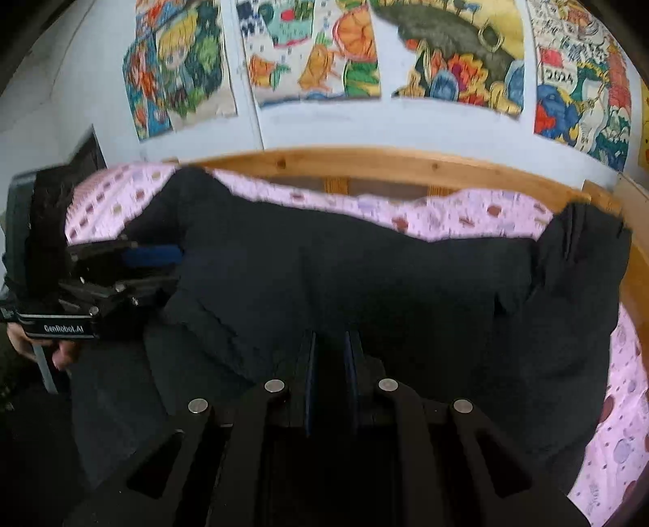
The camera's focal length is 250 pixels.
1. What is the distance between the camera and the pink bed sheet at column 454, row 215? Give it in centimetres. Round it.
23cm
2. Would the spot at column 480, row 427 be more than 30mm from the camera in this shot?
Yep
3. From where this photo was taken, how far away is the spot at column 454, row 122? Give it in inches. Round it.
13in
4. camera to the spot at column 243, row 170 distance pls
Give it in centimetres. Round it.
47cm
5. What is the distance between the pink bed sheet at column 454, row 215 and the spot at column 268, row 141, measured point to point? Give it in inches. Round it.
17in
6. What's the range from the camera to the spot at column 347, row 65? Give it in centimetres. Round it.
31cm
